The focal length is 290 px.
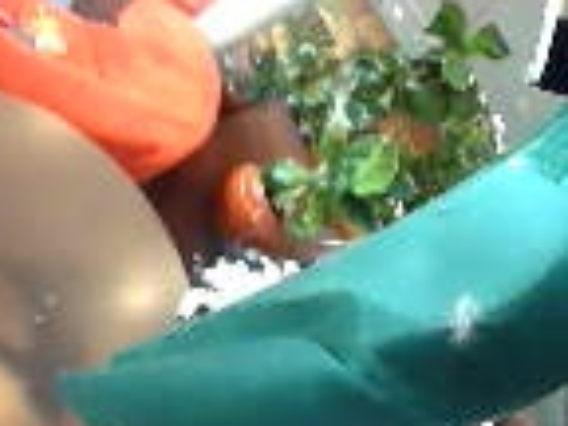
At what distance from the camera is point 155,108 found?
144.6 centimetres

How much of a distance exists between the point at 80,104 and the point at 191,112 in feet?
3.66

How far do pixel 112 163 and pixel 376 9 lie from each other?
6679mm

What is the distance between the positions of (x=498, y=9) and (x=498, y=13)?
0.135 feet

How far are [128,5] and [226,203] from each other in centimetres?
187.8

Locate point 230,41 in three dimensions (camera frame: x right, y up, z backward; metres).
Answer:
(-0.555, 1.825, -2.781)

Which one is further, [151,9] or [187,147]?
[151,9]

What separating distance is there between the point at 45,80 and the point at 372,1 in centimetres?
665.7

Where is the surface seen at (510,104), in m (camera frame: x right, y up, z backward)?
(2.570, 1.127, -2.690)

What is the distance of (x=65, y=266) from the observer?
0.45 m

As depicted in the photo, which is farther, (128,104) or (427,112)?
(427,112)

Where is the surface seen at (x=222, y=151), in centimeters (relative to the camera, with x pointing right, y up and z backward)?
(-60.8, 60.4, -284.7)

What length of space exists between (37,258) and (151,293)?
26.4cm

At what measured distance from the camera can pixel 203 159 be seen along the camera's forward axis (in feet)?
8.10

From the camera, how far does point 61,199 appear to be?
48.1 cm

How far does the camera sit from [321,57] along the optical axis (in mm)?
2142

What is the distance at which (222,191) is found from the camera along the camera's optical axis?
2.10 meters

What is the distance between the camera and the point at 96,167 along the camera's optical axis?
0.58 meters

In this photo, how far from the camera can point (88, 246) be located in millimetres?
511

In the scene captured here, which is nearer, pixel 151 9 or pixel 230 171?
pixel 151 9

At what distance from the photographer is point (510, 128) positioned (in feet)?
9.49

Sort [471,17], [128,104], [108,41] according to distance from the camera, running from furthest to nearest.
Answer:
[471,17] → [108,41] → [128,104]

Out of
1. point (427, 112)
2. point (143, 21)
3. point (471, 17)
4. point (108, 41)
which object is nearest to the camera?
point (108, 41)
